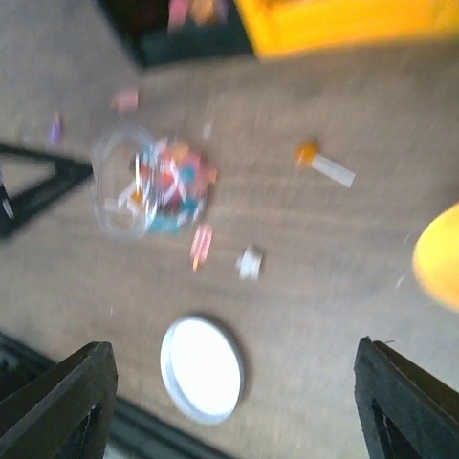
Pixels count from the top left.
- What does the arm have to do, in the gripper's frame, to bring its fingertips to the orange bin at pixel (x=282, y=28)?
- I'd say 2.8 cm right, 8.7 cm up and 17.9 cm forward.
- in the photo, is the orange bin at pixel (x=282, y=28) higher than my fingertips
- Yes.
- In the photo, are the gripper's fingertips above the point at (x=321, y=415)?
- Yes.
